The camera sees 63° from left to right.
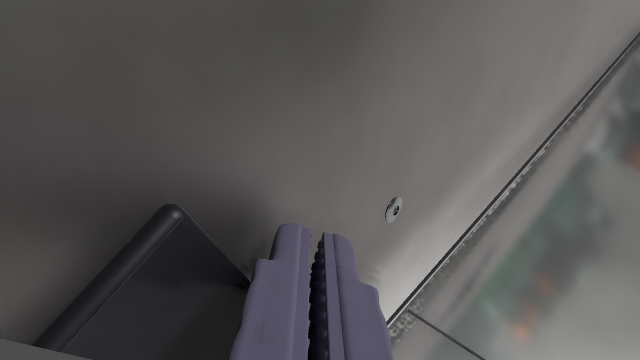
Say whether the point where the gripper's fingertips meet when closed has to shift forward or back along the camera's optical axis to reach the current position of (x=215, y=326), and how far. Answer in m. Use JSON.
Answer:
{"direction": "back", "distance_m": 0.021}

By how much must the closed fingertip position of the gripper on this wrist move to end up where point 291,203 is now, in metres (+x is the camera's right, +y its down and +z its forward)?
(-0.006, -0.020, 0.002)

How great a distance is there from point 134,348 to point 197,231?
0.035 metres

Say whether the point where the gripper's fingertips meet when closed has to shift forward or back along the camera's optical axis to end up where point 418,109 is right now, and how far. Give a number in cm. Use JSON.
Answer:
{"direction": "forward", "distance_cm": 4.7}

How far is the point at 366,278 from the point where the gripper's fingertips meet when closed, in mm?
73

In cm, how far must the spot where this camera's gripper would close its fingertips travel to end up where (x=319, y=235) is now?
2.4

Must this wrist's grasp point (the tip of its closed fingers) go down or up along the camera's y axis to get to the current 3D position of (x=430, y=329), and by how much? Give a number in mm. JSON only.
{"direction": "down", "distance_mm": 55}

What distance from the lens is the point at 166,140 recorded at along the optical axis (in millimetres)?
136

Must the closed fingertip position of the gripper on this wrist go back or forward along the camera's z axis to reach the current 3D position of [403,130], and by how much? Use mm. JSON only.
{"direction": "forward", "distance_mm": 43}

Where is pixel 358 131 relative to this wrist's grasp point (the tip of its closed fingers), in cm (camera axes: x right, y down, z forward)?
(1.9, -4.7, 1.8)

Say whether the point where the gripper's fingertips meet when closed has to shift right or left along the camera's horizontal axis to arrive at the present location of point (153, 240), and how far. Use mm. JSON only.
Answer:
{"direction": "left", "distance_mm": 39}

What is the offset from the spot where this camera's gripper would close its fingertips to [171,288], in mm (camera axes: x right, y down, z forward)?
(-37, 2, -40)

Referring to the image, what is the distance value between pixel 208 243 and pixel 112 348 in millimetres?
36

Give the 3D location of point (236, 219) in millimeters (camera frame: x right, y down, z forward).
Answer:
(-27, 13, 167)

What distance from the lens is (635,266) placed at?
12.29 inches

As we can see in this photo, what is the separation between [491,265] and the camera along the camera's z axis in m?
0.318

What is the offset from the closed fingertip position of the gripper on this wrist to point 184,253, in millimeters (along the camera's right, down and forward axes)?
(-33, -8, -41)

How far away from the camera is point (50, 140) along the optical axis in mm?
114

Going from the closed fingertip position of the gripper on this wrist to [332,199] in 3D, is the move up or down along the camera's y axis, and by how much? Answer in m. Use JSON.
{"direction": "up", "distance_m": 0.021}

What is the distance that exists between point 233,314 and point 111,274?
0.159 feet
